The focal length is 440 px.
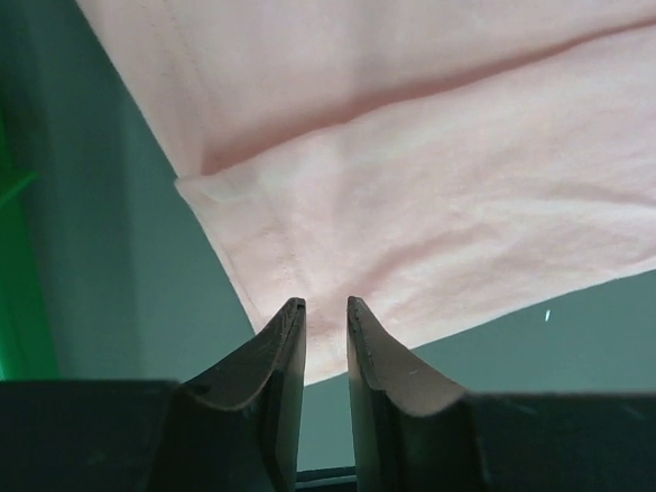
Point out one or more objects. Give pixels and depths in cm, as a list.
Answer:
- shirt [462, 184]: 18.9 cm

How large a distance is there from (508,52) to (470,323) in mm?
128

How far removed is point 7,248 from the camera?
5.80 inches

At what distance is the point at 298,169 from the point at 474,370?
16.2cm

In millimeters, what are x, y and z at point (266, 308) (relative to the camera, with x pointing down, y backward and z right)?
(29, -205, -29)

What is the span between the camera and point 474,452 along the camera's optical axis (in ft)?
0.101

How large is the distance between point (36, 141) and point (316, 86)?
10.4 centimetres

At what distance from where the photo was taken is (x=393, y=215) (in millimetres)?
192

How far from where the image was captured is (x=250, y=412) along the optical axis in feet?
0.162

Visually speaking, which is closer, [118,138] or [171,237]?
[118,138]

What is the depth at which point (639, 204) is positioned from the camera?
8.04 inches

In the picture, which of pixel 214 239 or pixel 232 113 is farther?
pixel 214 239

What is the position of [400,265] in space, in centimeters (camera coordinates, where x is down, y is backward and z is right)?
(0.9, -20.4, 3.4)

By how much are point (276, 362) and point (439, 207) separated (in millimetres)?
126

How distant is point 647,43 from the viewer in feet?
0.552

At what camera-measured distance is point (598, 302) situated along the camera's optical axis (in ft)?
0.786

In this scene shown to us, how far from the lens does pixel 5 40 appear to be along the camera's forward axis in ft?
0.458

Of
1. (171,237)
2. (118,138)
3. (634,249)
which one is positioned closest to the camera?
(118,138)
